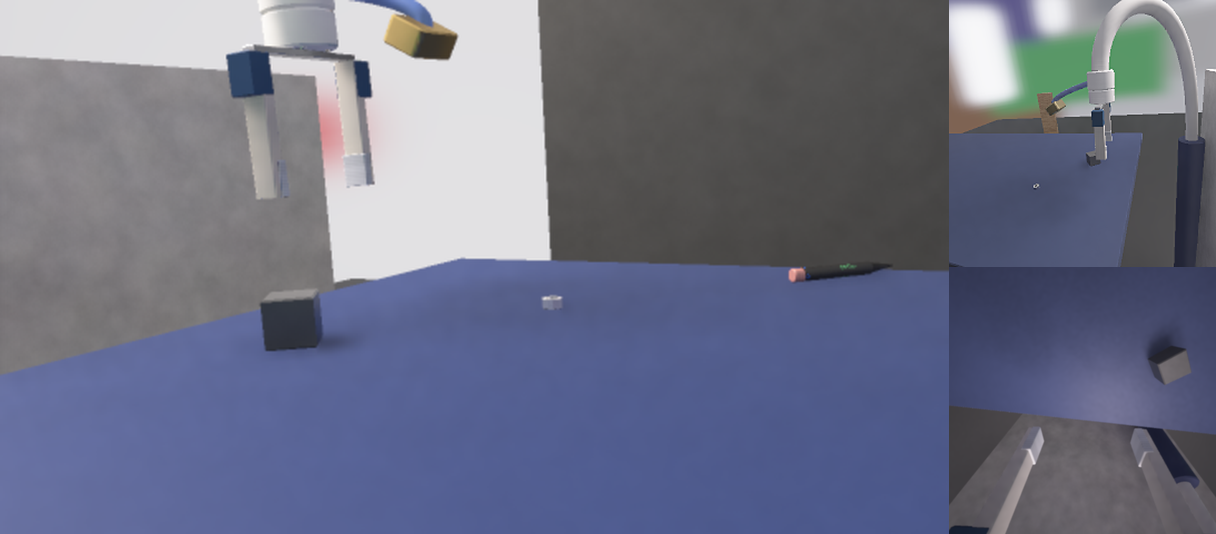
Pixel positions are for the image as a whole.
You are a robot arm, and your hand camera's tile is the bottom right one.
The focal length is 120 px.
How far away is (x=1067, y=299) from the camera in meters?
0.169

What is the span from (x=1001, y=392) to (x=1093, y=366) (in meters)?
0.195

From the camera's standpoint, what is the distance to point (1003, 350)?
0.689 feet

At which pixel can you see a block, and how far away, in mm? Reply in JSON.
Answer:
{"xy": [1170, 364], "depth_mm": 169}

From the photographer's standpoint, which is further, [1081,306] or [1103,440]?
[1103,440]

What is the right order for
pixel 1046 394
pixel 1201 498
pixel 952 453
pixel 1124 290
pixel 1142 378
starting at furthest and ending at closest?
1. pixel 952 453
2. pixel 1201 498
3. pixel 1046 394
4. pixel 1142 378
5. pixel 1124 290

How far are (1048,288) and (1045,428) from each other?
514 mm

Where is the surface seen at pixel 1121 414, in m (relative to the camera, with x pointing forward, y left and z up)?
(0.263, -0.084, -0.030)

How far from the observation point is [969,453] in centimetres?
189.8

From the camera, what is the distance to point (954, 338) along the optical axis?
0.673 feet

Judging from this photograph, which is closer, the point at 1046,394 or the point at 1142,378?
the point at 1142,378

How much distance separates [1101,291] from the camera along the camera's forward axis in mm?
163

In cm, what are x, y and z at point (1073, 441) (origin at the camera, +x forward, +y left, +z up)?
(52.6, 3.8, -17.4)

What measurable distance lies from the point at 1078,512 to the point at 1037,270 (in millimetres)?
495

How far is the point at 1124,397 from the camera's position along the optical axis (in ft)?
0.791

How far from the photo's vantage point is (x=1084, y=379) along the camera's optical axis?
22.7cm

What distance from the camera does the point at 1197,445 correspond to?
1539 mm

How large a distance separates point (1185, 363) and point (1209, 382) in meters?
0.101
